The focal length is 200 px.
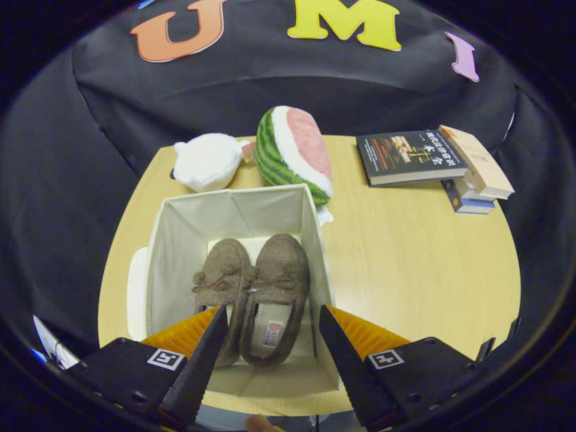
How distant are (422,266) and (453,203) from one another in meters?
0.246

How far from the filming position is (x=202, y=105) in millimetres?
547

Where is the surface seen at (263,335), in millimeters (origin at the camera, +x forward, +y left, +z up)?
(263, 37, -211)

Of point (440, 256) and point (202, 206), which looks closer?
point (202, 206)

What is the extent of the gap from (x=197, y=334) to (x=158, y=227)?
0.178 meters

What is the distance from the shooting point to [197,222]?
0.298 m

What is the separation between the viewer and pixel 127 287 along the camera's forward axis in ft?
1.091

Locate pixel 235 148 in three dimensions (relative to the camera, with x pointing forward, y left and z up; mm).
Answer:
(433, 119, 178)

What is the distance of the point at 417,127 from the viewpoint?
60.6 cm

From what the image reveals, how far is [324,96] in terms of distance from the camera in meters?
0.540

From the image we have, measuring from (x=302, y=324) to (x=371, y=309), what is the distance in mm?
122

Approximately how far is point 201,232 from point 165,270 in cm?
12.1

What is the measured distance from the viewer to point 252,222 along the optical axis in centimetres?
31.4

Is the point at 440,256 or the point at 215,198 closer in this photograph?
the point at 215,198

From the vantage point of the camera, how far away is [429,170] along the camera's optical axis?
37.1 centimetres

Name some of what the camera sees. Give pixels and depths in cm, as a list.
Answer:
- lid [138,287]: 33.6 cm
- open cream fabric storage box [174,242]: 24.8 cm
- white plush toy [206,160]: 39.2 cm
- watermelon-slice plush [294,154]: 33.4 cm

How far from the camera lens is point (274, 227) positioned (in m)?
0.332

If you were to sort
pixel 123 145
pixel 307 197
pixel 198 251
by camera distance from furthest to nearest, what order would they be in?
pixel 123 145 > pixel 198 251 > pixel 307 197
